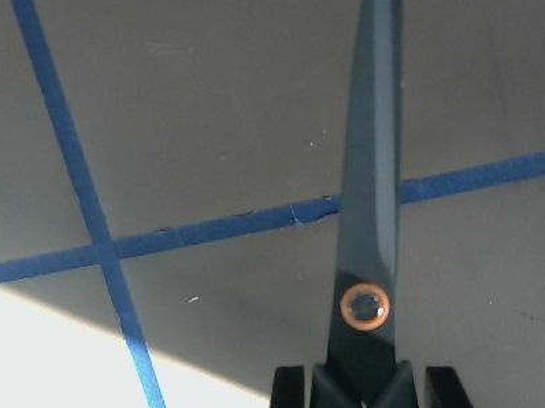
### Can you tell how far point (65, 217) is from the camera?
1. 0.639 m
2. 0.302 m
2. 0.302 m

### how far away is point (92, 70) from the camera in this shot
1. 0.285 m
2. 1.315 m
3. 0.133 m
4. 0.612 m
1. 0.285 m

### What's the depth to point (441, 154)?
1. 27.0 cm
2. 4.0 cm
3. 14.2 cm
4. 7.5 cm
1. 27.0 cm

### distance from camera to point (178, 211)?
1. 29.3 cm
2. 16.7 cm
1. 29.3 cm

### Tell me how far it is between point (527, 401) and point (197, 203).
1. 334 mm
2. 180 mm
2. 180 mm

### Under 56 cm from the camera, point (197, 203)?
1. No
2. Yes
2. Yes

